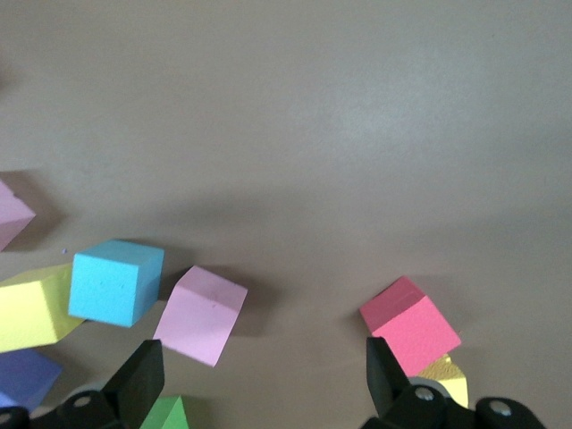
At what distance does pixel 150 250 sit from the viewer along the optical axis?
0.351 metres

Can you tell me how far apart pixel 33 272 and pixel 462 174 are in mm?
449

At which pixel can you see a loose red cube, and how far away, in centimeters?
(409, 323), 31.0 centimeters

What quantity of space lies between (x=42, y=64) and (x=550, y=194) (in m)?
0.524

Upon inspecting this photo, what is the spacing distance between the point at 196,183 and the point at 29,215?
176 mm

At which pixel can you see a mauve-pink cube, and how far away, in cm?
(201, 315), 31.1 cm

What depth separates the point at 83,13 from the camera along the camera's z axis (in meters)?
0.329

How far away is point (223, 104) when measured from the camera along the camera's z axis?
33.9 centimetres

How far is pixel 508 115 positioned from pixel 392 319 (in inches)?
9.04

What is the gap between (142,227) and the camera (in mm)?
360

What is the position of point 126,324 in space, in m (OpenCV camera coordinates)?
(-0.146, 0.099, 0.311)

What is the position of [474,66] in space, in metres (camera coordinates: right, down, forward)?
(0.179, -0.144, 0.331)

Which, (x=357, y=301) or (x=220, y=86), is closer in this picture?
(x=220, y=86)

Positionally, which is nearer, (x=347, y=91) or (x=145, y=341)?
(x=145, y=341)

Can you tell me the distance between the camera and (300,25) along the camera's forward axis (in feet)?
1.074

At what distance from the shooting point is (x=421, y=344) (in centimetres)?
31.3

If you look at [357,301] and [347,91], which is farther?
[357,301]

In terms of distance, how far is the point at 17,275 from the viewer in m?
0.346

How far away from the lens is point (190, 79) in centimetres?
33.6
